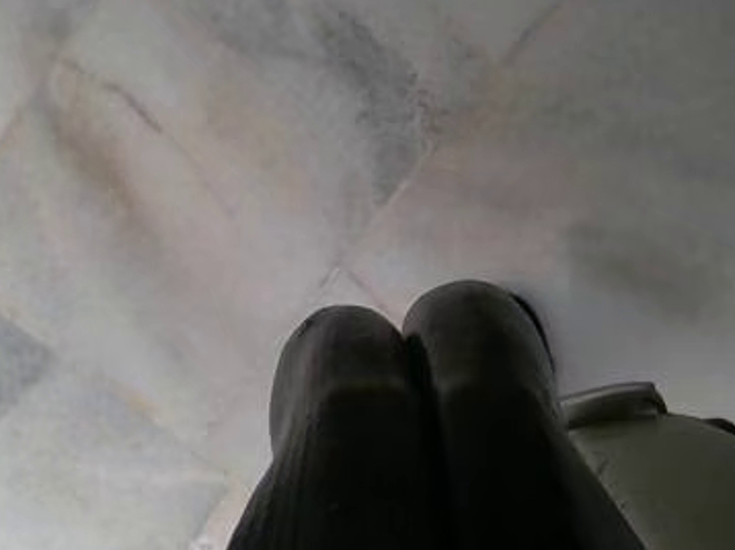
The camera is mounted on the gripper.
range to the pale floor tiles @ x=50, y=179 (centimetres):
66.2
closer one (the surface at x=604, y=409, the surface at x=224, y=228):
surface at x=604, y=409
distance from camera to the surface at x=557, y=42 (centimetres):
63.1
